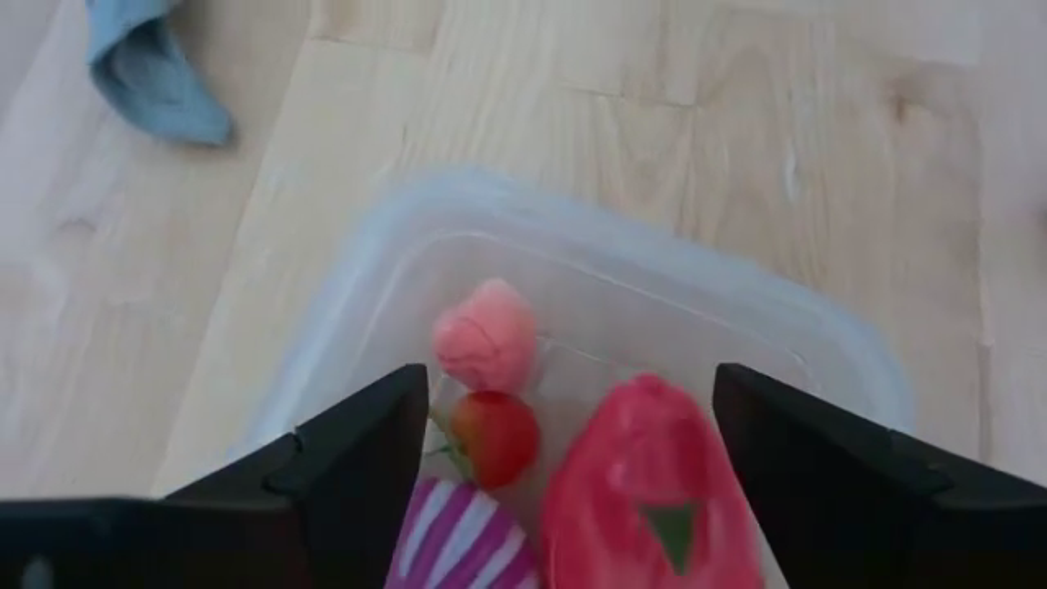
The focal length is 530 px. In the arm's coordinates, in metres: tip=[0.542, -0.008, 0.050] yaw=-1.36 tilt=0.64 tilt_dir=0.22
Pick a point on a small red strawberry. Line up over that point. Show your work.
Small red strawberry: at (496, 434)
Going straight down, the gripper lands at: (564, 411)
Gap right in the image: about -0.018 m
Gap up in the image: about -0.007 m
Image right, in the arm's axes = (cos(yaw), sin(yaw)) = (cos(-1.36), sin(-1.36)) = (0.209, -0.978)
Image up, in the arm's axes = (-sin(yaw), cos(yaw)) = (0.978, 0.209)
Move = gap right * image right + gap up * image up = -0.018 * (0.209, -0.978) + (-0.007) * (0.978, 0.209) = (-0.011, 0.016) m
Goal = tip + move = (0.542, -0.008) + (-0.011, 0.016) = (0.531, 0.008) m
Length of the move = sqrt((-0.011)^2 + 0.016^2) = 0.019 m
Lined up before moving (within 0.02 m)? 0.019 < 0.02, so yes
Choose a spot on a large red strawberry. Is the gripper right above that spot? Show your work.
Large red strawberry: at (645, 490)
Going straight down, the gripper lands at: (564, 411)
Gap right in the image: about 0.017 m
Gap up in the image: about -0.020 m
Image right, in the arm's axes = (cos(yaw), sin(yaw)) = (cos(-1.36), sin(-1.36)) = (0.209, -0.978)
Image up, in the arm's axes = (-sin(yaw), cos(yaw)) = (0.978, 0.209)
Move = gap right * image right + gap up * image up = 0.017 * (0.209, -0.978) + (-0.020) * (0.978, 0.209) = (-0.016, -0.021) m
Goal = tip + move = (0.542, -0.008) + (-0.016, -0.021) = (0.526, -0.029) m
Length of the move = sqrt((-0.016)^2 + (-0.021)^2) = 0.026 m
Lined up (within 0.02 m)? 0.026 >= 0.02, so no
